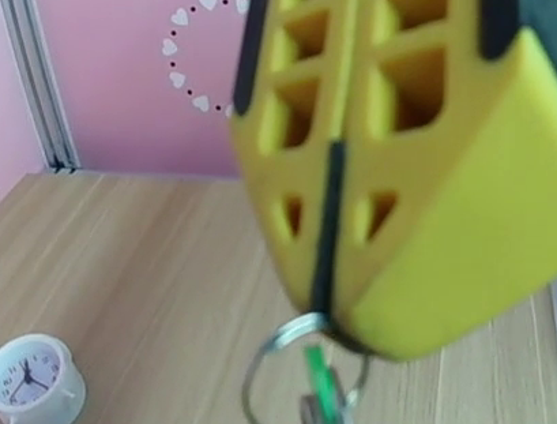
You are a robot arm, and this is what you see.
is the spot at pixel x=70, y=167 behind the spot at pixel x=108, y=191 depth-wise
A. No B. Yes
B
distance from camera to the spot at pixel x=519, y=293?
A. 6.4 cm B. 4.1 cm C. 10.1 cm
A
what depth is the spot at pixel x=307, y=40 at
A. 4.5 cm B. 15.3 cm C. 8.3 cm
C
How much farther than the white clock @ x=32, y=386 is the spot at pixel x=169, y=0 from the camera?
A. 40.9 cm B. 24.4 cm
B
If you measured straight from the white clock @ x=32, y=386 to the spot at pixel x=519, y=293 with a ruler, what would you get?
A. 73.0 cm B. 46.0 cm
B
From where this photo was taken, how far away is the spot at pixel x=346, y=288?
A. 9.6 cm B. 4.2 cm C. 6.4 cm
C
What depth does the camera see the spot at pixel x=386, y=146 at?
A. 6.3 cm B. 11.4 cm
A
